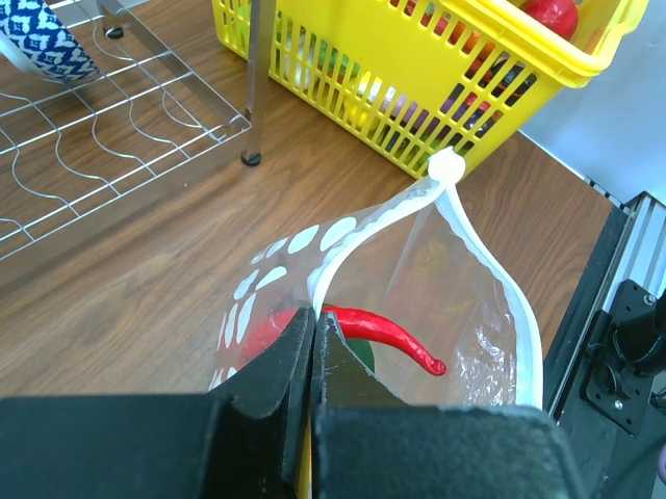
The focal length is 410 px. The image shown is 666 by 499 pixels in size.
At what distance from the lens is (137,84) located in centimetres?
48.9

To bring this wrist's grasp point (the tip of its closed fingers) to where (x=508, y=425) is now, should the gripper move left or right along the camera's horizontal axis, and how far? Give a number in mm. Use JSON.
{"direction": "right", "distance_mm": 22}

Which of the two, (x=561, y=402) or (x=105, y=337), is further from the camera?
(x=561, y=402)

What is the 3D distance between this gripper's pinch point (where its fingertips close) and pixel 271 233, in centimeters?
30.9

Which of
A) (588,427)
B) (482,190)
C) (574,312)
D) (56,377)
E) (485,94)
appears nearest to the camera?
(56,377)

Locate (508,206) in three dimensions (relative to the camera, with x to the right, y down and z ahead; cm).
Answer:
(23.4, -6.5, 56.2)

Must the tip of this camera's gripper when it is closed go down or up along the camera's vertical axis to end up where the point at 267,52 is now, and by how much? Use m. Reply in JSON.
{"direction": "up", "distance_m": 0.204}

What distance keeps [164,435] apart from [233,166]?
1.539ft

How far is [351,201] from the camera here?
0.49 m

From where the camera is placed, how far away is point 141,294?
0.38 m

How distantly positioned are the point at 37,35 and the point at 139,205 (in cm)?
16.9

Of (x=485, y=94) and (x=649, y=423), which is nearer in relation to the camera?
(x=485, y=94)

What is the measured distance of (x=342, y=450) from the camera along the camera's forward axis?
1.28 inches

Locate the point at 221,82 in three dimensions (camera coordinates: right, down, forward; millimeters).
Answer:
(-156, -223, 529)

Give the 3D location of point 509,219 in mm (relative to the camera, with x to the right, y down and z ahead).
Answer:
(231, -45, 550)

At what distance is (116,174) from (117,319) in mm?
162

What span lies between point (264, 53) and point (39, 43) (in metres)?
0.20

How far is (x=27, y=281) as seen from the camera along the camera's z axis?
36.1cm

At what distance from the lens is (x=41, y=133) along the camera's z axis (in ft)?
1.40

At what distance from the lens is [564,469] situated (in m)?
0.03

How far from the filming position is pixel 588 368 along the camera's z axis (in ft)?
1.53

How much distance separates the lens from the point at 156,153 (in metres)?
0.45

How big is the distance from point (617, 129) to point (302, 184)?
1.637ft

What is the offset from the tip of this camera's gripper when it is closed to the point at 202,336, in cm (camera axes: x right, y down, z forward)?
(-12.0, 5.3, 22.8)

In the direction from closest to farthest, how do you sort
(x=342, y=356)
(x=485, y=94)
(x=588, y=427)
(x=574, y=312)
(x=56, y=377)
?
(x=342, y=356), (x=56, y=377), (x=485, y=94), (x=588, y=427), (x=574, y=312)

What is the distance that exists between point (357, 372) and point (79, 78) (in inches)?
18.49

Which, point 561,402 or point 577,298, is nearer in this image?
point 561,402
